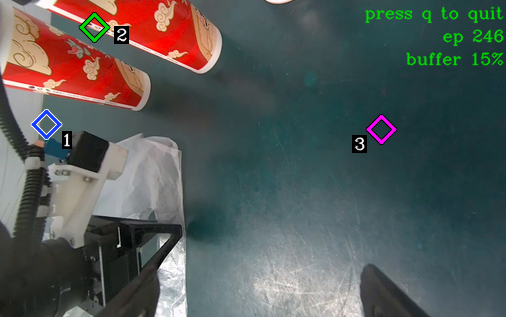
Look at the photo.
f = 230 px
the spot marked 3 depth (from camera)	18 cm
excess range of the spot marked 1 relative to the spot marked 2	39 cm
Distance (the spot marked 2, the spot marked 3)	26 cm
